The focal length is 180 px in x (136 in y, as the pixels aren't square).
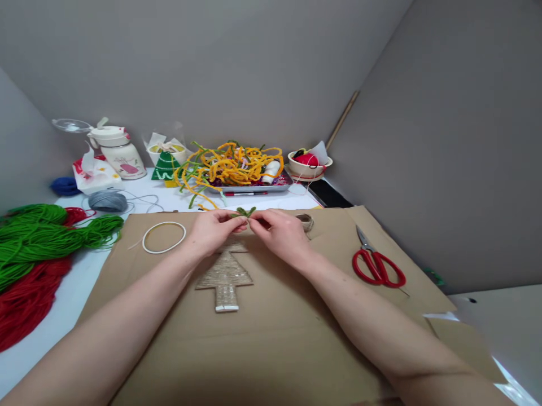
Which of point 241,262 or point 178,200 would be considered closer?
point 241,262

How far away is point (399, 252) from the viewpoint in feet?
1.40

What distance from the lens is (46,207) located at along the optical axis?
0.27 meters

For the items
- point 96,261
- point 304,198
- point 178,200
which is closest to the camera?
point 96,261

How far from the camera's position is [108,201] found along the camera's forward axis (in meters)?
0.32

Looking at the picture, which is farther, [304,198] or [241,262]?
[304,198]

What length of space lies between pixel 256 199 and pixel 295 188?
0.489 feet

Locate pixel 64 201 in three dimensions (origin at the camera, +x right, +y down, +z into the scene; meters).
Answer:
(-0.529, -0.004, 0.362)

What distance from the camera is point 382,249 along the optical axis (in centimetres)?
43.1

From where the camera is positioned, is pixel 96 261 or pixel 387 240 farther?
pixel 387 240

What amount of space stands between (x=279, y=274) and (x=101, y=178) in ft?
1.69

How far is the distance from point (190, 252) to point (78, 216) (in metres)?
0.34

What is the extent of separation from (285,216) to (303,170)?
0.33m

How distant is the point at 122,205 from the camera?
351 mm

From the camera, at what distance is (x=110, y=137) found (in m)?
0.36

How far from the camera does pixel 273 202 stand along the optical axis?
1.639 ft

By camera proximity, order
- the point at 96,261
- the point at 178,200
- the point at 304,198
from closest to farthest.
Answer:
the point at 96,261 → the point at 178,200 → the point at 304,198

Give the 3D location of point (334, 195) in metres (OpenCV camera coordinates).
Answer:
(0.198, -0.034, 0.615)

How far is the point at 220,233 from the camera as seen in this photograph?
0.26 metres

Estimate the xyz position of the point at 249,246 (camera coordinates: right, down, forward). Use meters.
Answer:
(-0.046, 0.119, 0.358)

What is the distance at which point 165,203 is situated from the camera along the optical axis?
16.34 inches

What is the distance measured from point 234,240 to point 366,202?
0.39m

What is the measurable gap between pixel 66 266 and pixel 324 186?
711 mm
